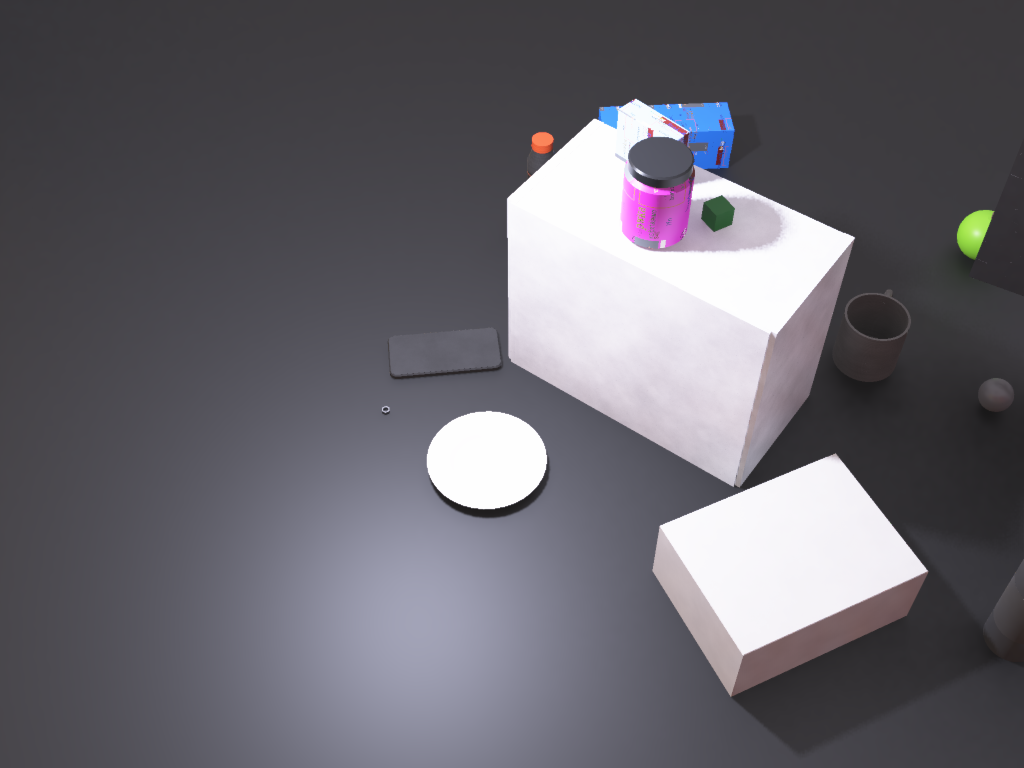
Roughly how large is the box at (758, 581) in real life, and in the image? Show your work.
Physical size ≈ 24.8 cm
Edges: (682, 617), (888, 522)
Size in the image = √((888 − 682)² + (617 − 522)²) = 227 px
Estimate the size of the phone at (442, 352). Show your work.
Physical size ≈ 14.6 cm
Edges: (389, 357), (499, 348)
Size in the image = √((499 − 389)² + (357 − 348)²) = 110 px
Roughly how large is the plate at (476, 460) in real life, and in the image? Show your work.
Physical size ≈ 14.6 cm
Edges: (427, 460), (546, 460)
Size in the image = 546 − 427 = 119 px
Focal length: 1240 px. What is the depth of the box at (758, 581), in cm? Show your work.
Depth = focal length × physical size / size in the image = 1240 × 24.8 / 227 = 135.5 cm
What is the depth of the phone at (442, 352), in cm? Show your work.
Depth = focal length × physical size / size in the image = 1240 × 14.6 / 110 = 164.6 cm
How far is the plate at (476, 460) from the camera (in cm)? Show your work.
Depth = focal length × physical size / size in the image = 1240 × 14.6 / 119 = 152.1 cm
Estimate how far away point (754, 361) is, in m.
1.340
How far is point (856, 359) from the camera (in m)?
1.594
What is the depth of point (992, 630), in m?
1.360
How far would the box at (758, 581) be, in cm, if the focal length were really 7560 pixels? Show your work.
Depth = focal length × physical size / size in the image = 7560 × 24.8 / 227 = 825.9 cm
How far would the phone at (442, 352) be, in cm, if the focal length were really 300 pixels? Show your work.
Depth = focal length × physical size / size in the image = 300 × 14.6 / 110 = 39.8 cm
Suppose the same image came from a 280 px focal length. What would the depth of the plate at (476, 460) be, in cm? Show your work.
Depth = focal length × physical size / size in the image = 280 × 14.6 / 119 = 34.4 cm
